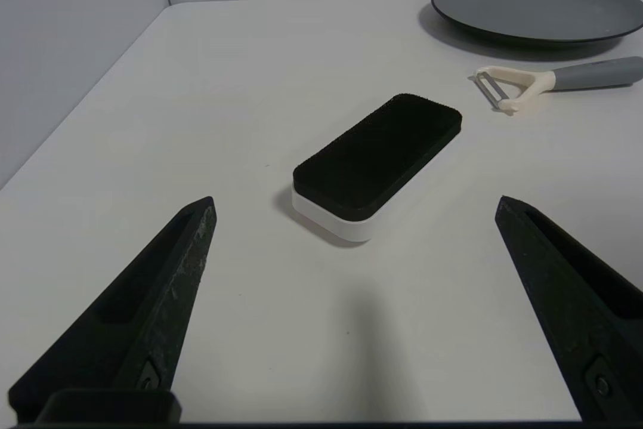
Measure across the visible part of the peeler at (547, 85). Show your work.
Physical size: about 13.6 cm
Endpoints: (481, 90), (641, 79)
Apparent size = sqrt((641 - 481)^2 + (90 - 79)^2) = 160 px
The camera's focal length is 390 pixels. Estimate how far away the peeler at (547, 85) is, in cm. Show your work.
Distance from the camera = focal length * physical size / apparent size = 390 * 13.6 / 160 = 33.1 cm
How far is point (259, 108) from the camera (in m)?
0.336
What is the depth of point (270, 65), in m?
0.392
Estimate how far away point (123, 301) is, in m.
0.079
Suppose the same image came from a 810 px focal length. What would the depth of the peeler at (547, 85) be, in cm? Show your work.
Distance from the camera = focal length * physical size / apparent size = 810 * 13.6 / 160 = 68.8 cm
